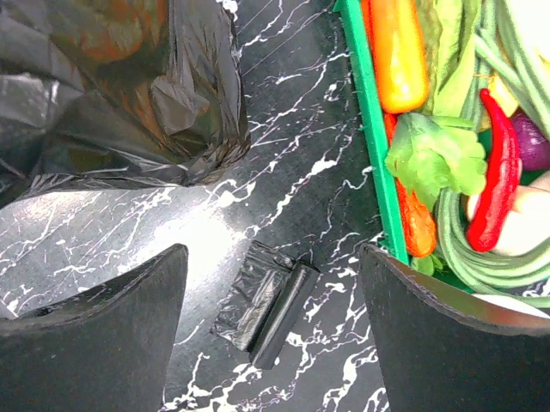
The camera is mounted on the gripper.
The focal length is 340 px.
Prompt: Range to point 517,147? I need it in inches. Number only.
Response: 11.8

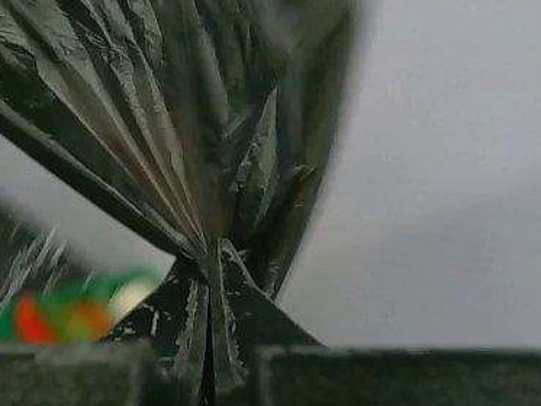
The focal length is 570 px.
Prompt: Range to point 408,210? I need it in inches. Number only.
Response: 26.8

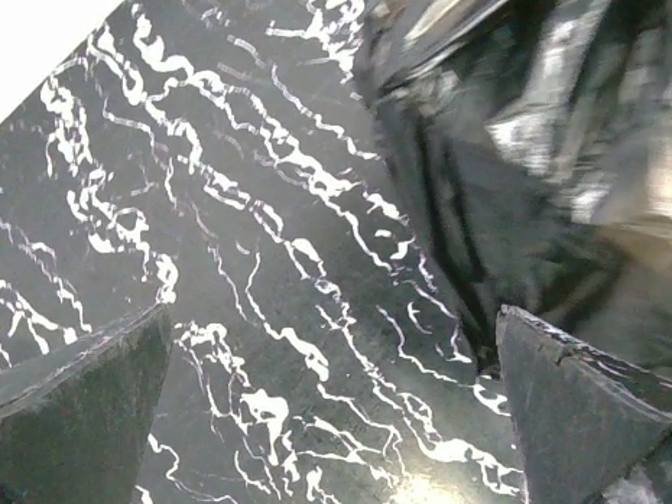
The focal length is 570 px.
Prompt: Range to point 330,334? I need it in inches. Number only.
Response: 17.4

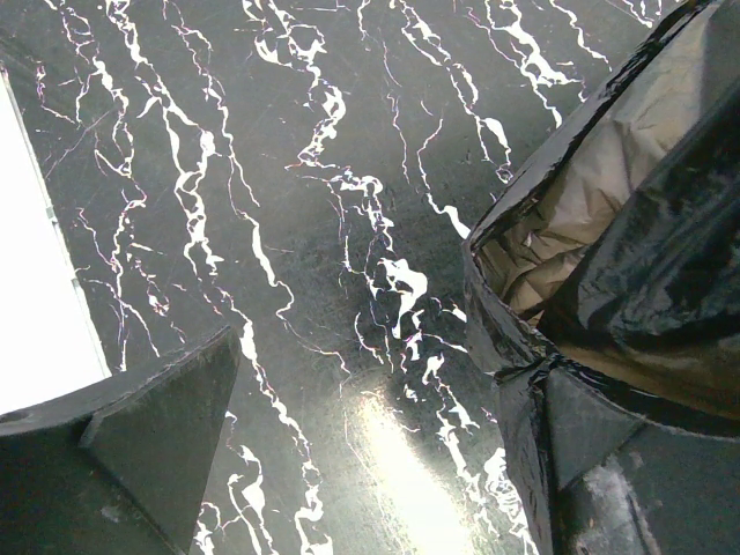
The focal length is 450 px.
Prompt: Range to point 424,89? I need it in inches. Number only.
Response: 13.5

